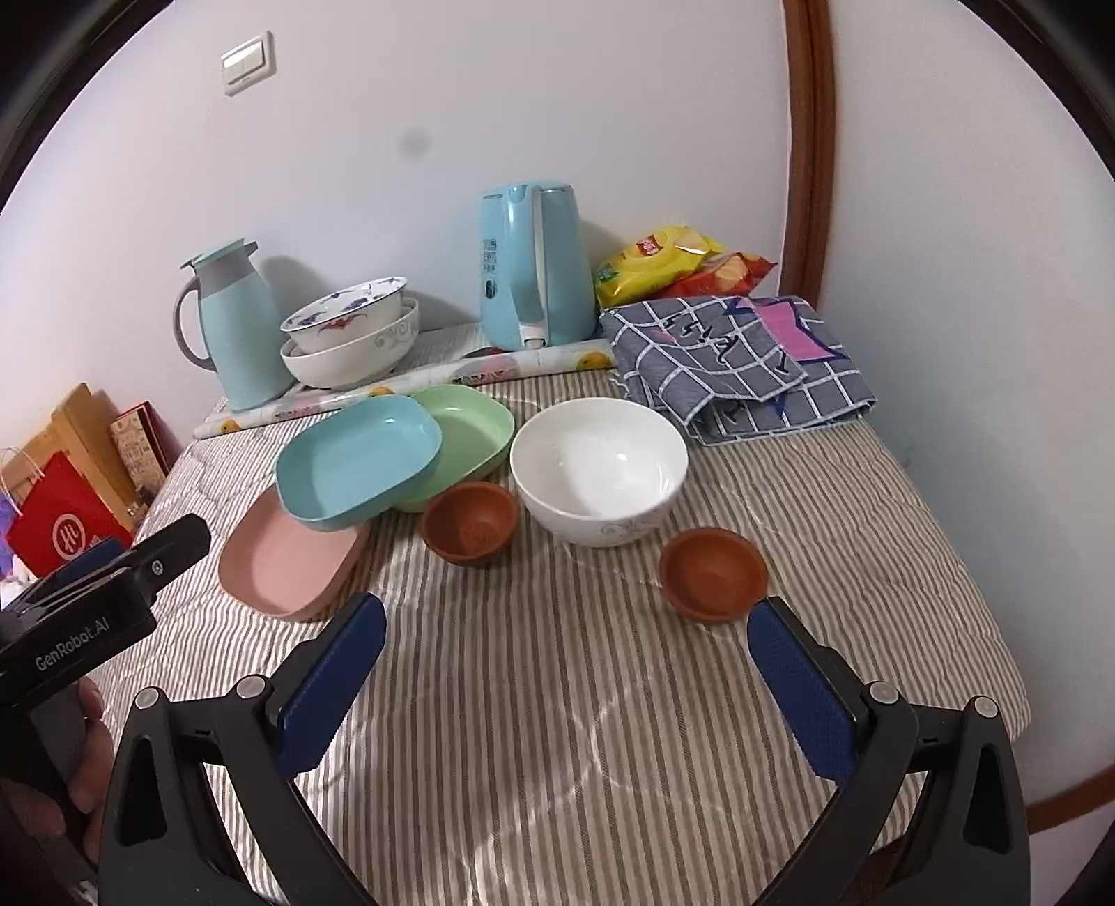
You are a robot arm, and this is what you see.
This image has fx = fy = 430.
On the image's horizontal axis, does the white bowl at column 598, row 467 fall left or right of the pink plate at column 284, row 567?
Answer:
right
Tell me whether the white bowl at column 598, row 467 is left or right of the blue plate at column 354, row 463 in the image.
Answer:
right
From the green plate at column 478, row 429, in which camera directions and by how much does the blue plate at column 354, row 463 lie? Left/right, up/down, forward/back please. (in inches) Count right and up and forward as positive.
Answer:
(-4.0, -1.3, -2.6)
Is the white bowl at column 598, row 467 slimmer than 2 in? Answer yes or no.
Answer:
No
